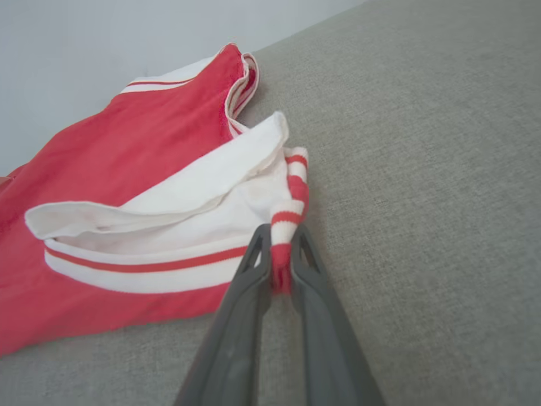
Input: camera to the point at x=272, y=57 distance pls
Use a full sentence.
Output: Judging by eye, the point at x=272, y=57 is 29.5 centimetres from the camera.
Input: how far apart the point at x=281, y=371 and the point at x=506, y=41
Use a full sentence.
Output: The estimated distance from the point at x=506, y=41 to the point at x=281, y=371 is 25.2 centimetres.
Input: What depth would a depth sensor at the camera report for the point at x=117, y=36? Use a full sentence.
Output: The point at x=117, y=36 lies at roughly 47.4 centimetres from the camera.
Input: Need depth of the point at x=503, y=163 from the camera. Use a full sentence.
Output: Measured from the camera, the point at x=503, y=163 is 12.3 centimetres away.
Input: Quick one: depth of the point at x=281, y=371? Tell me briefly.
Output: The point at x=281, y=371 sits 10.5 centimetres from the camera.
Input: I'd like the distance from the camera to the point at x=298, y=63. Use a full sentence.
Output: The z-distance from the camera to the point at x=298, y=63 is 26.2 centimetres.
Input: Which one's further back, the point at x=526, y=88 or the point at x=506, y=41? Use a full sentence.
Output: Of the two, the point at x=526, y=88 and the point at x=506, y=41, the farther is the point at x=506, y=41.
Input: How much is the distance from the point at x=526, y=88 to the point at x=117, y=36? Use a full sentence.
Output: In the real scene, the point at x=526, y=88 and the point at x=117, y=36 are separated by 55.2 centimetres, point to point.
